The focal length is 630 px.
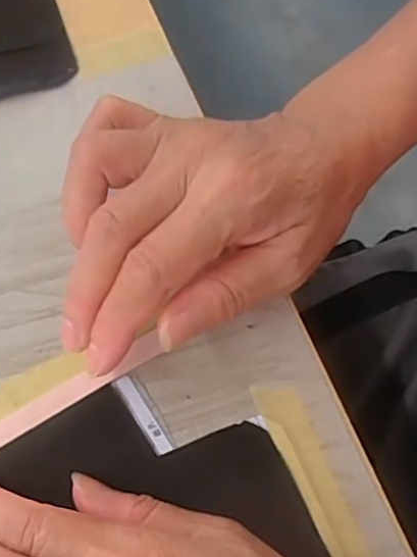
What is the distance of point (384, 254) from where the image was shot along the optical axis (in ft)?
1.46

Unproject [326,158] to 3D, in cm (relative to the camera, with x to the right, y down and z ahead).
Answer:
(4.6, -4.6, 26.5)

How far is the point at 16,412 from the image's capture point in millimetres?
253

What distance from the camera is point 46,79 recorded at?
0.31 metres

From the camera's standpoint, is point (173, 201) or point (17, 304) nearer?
point (173, 201)

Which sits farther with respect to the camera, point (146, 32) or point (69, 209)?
point (146, 32)

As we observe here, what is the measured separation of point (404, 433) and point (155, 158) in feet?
0.78

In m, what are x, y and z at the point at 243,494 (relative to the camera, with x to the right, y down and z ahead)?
(0.014, 0.089, 0.255)

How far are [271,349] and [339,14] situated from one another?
4.242ft

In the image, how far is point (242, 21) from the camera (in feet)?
4.22

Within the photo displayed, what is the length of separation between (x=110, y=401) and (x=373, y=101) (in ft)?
0.56

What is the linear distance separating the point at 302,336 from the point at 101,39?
0.18m

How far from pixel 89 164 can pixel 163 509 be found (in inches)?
5.28

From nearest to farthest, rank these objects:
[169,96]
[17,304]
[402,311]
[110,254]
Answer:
[110,254] < [17,304] < [169,96] < [402,311]

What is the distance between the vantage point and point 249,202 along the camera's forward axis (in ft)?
0.77

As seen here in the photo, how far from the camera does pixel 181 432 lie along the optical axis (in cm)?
26.1

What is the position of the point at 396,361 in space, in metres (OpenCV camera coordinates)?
(0.112, 0.052, 0.395)

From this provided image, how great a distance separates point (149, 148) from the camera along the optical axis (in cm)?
25.4

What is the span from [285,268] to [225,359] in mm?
51

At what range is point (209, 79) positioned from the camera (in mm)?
1186

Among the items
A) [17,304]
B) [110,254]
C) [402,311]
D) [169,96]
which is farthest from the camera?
[402,311]

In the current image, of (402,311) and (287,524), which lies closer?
(287,524)

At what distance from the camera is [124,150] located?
0.818 feet
